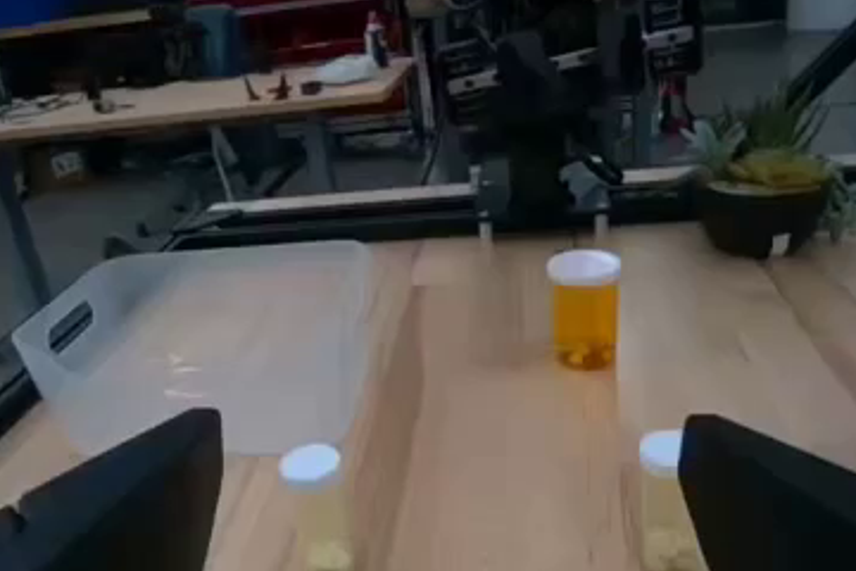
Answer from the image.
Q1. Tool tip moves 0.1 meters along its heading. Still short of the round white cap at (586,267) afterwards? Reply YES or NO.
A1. YES

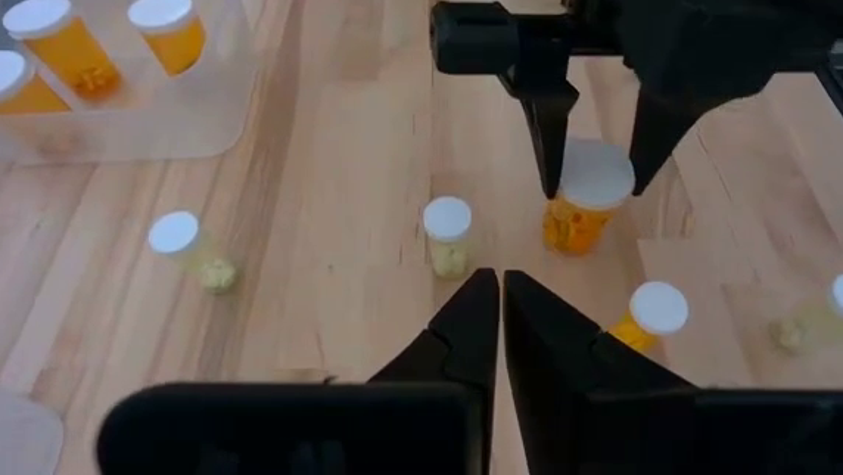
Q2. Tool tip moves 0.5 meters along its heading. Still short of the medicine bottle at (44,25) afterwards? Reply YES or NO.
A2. NO

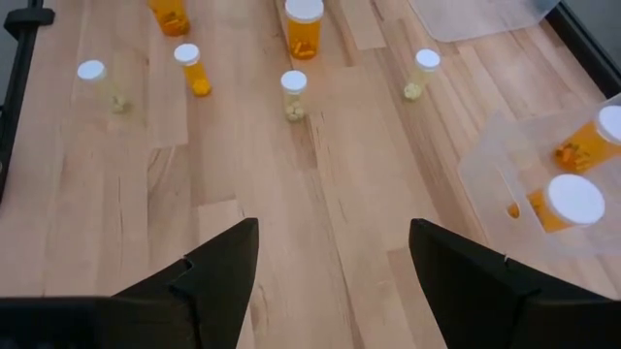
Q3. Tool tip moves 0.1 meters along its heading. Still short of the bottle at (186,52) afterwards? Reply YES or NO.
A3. YES

